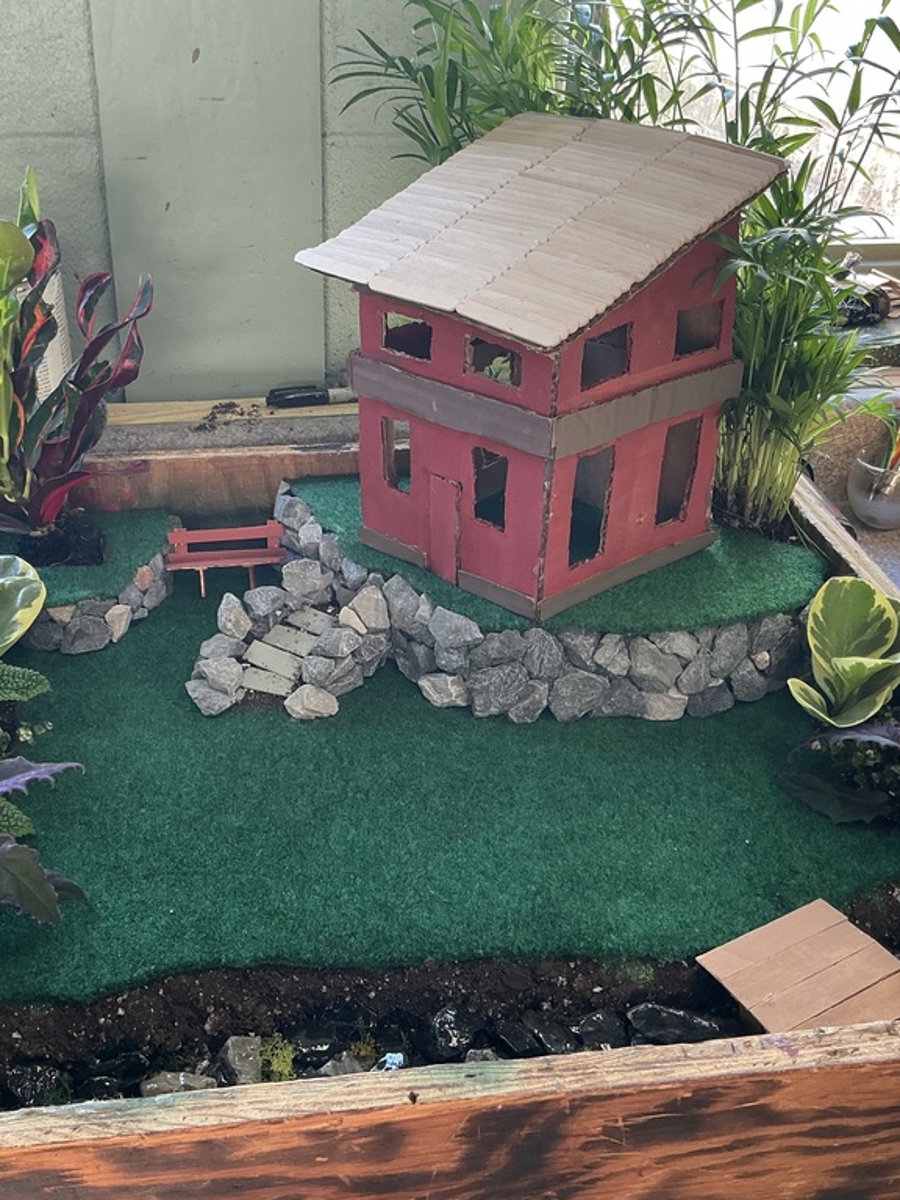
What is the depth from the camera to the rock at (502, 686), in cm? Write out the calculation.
Edges: (467, 682), (529, 682)
Physical size parallel to the image plane ≈ 5.1 cm
Size in pixels = 529 - 467 = 62 px
Focal length ≈ 1290 px
Distance = focal length · physical size / size in pixels = 1290 · 5.1 / 62 = 106.1 cm
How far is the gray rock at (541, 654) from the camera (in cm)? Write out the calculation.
Edges: (542, 629), (542, 680)
Physical size parallel to the image plane ≈ 4.7 cm
Size in pixels = 680 - 629 = 51 px
Distance = focal length · physical size / size in pixels = 1290 · 4.7 / 51 = 118.9 cm
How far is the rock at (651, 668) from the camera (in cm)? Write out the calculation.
Edges: (646, 638), (646, 690)
Physical size parallel to the image plane ≈ 5.0 cm
Size in pixels = 690 - 638 = 52 px
Distance = focal length · physical size / size in pixels = 1290 · 5.0 / 52 = 124.0 cm
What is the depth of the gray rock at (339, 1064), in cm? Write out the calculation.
Edges: (317, 1071), (367, 1065)
Physical size parallel to the image plane ≈ 3.6 cm
Size in pixels = √((367 - 317)² + (1071 - 1065)²) = 50 px
Distance = focal length · physical size / size in pixels = 1290 · 3.6 / 50 = 92.9 cm
